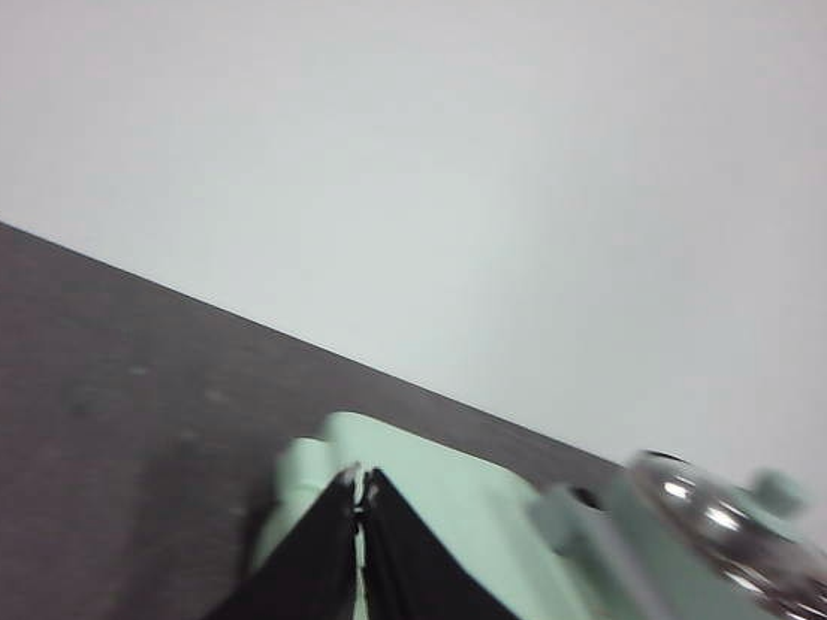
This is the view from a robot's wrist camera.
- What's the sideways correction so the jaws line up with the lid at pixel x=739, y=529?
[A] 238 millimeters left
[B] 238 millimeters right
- B
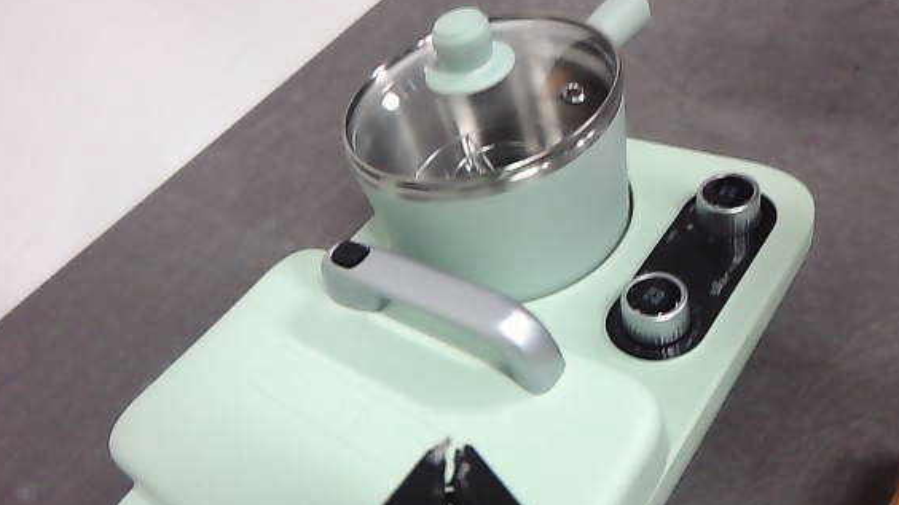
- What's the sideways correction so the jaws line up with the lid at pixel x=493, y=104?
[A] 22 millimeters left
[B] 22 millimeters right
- B
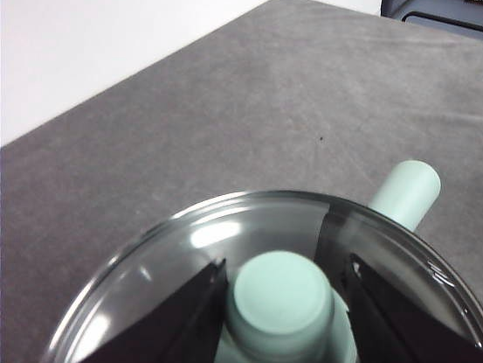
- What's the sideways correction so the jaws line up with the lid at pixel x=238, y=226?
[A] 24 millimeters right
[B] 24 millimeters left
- B
